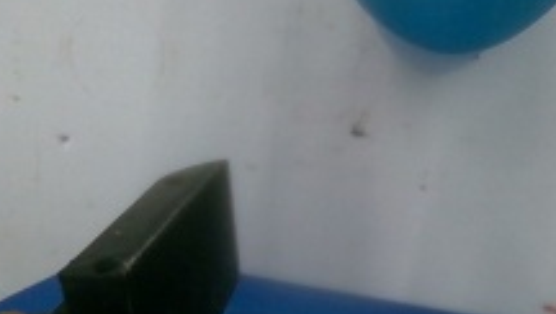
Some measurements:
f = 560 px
Tell me which of point (19, 225) and point (361, 184) sits nearer to the lens. Point (361, 184).
Distance between point (539, 245) and point (19, 225) please
Use cm. Approx. 27.6 centimeters.
Could you estimate how far point (323, 232) is from the camera (cm)? Approx. 28.6 centimeters.
What is the direct line distance between point (323, 232) and point (361, 184) (cm)? Approx. 3.3 centimeters.
How much distance separates the camera from point (284, 50) (cm)? Approx. 27.8 centimeters.
What's the z-distance of point (263, 132) from the camera (cm)? Approx. 28.7 centimeters.
I'd like the distance from the camera to point (539, 245). Use cm. Approx. 25.9 centimeters.
Point (534, 104): more than 41 centimeters from the lens or not? Reply YES or NO. NO.
